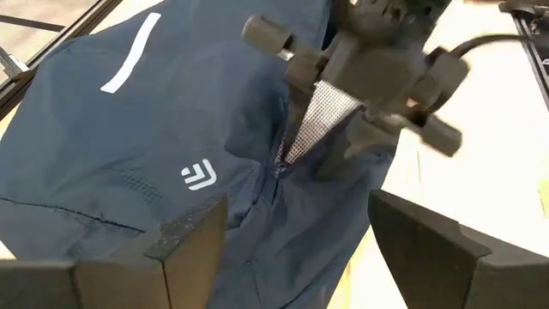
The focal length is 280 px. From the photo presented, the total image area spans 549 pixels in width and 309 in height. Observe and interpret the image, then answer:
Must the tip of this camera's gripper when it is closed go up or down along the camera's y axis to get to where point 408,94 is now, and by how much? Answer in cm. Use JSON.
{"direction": "up", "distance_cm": 5.3}

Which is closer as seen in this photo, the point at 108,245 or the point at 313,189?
the point at 108,245

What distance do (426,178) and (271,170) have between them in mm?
206

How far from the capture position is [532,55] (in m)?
0.462

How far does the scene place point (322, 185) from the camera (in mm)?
247

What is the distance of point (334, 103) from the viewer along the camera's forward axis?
0.214m

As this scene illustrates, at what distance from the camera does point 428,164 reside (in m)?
0.342

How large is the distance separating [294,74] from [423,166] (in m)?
0.232

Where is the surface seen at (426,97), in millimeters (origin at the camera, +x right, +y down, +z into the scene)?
(81, -32, 149)

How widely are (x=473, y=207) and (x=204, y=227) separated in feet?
1.119

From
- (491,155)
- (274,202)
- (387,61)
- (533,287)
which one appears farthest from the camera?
(491,155)

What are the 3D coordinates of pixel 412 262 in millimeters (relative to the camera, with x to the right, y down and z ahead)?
(39, 30, 79)

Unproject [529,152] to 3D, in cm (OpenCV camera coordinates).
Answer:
(32.7, -0.6, 35.5)

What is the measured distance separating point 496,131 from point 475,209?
13.2cm

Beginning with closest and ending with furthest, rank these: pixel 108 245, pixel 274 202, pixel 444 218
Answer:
pixel 444 218
pixel 108 245
pixel 274 202

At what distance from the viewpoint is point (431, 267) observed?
71 millimetres

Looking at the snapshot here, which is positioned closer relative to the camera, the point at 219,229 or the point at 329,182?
the point at 219,229

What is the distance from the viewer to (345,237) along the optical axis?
9.04 inches

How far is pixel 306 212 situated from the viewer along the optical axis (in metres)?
0.236

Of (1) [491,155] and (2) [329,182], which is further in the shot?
(1) [491,155]

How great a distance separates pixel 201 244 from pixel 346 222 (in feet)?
0.592

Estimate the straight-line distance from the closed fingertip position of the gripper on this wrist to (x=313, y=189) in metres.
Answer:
0.137

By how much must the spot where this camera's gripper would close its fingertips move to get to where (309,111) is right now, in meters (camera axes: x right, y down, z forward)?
(0.016, -0.055, 0.112)

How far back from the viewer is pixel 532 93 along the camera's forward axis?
0.411 m

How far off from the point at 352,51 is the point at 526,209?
1.034ft

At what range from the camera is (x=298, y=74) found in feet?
0.645

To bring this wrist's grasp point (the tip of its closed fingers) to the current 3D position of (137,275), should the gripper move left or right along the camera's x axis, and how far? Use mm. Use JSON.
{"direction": "left", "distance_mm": 34}
